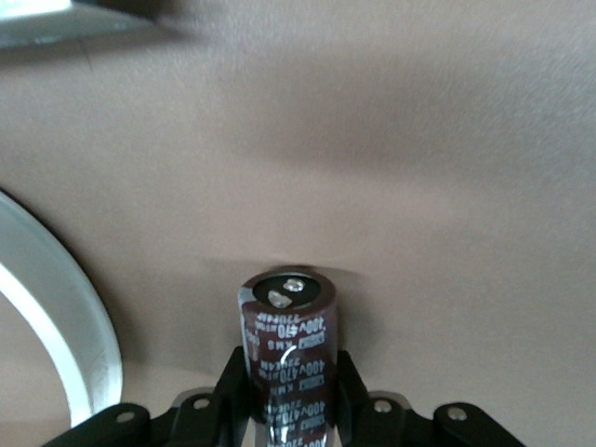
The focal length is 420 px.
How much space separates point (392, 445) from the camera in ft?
0.313

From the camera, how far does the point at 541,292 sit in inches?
5.45

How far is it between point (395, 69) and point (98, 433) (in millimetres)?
124

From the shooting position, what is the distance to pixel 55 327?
136 millimetres

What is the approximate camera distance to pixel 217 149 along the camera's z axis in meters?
0.133

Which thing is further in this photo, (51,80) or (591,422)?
(591,422)

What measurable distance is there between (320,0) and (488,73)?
0.051m

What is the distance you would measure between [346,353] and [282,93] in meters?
0.093

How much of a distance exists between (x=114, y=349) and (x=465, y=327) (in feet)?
0.427

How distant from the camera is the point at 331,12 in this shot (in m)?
0.116

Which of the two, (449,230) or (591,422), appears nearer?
(449,230)

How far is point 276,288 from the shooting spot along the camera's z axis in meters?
0.131

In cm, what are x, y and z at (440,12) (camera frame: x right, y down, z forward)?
(3.9, -5.8, 11.2)

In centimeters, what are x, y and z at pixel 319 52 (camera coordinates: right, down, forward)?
(0.6, -4.9, 12.0)

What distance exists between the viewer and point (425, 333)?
149mm

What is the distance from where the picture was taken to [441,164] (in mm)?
127

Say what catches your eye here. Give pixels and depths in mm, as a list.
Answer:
- capacitor (286, 337): 117 mm
